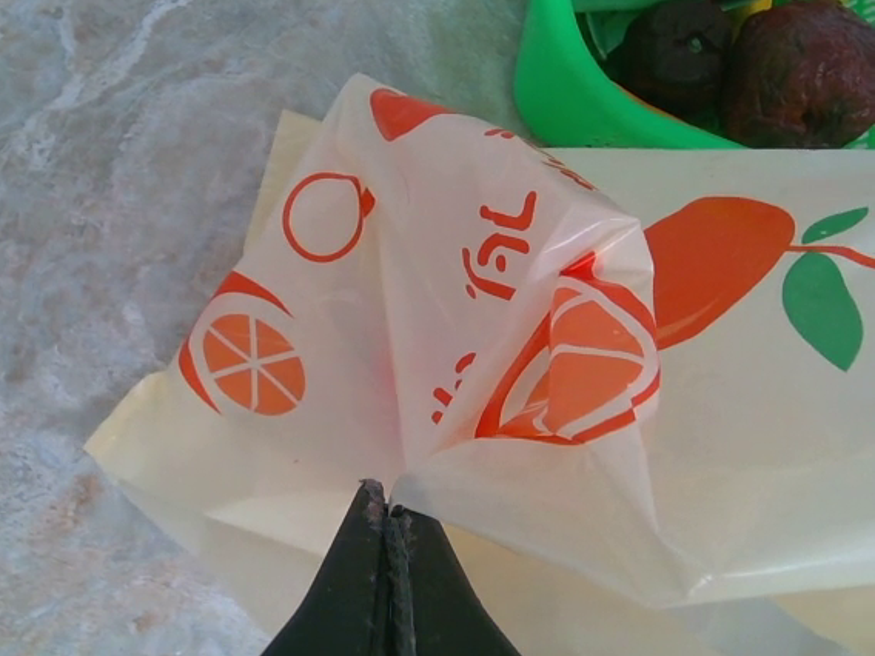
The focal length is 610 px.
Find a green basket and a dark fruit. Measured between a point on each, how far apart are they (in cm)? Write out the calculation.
Green basket: at (569, 120), depth ≈ 29.8 cm
Dark fruit: at (667, 62), depth ≈ 30.3 cm
Difference in the image plane ≈ 6.1 cm
Depth difference = 30.3 - 29.8 = 0.5 cm
Straight-line distance = √(difference in the image plane² + depth difference²) = √(6.1² + 0.5²) = 6.1 cm
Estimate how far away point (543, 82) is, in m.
0.292
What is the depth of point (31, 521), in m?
0.254
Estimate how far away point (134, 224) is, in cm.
28.1
